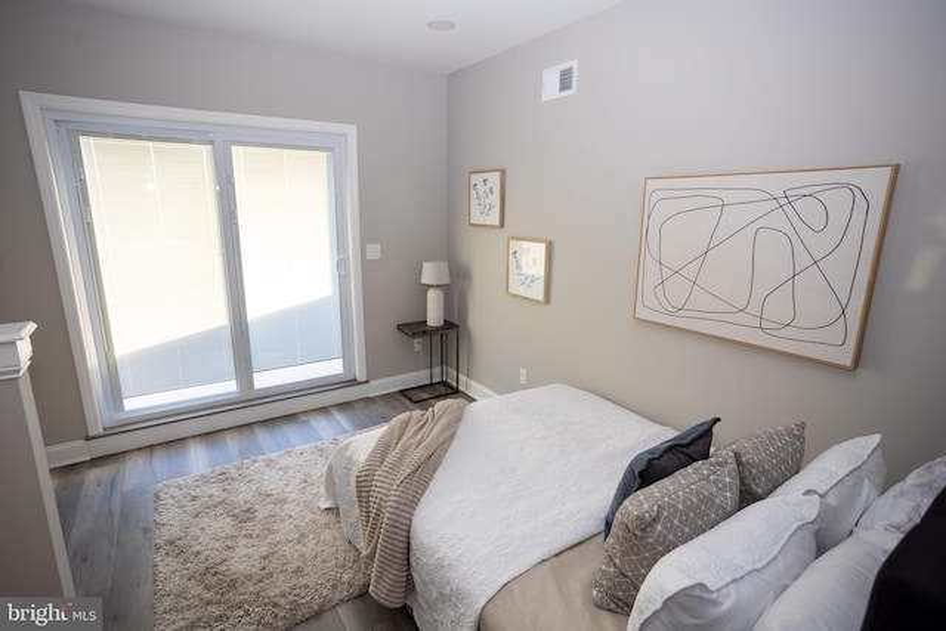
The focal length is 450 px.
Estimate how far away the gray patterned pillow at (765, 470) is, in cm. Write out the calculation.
Opposite edges: (725, 449), (805, 427)
True span ≈ 26.0 cm
Apparent span = √((805 − 725)² + (449 − 427)²) = 83 px
Depth = focal length × true span / apparent span = 450 × 26.0 / 83 = 141.0 cm
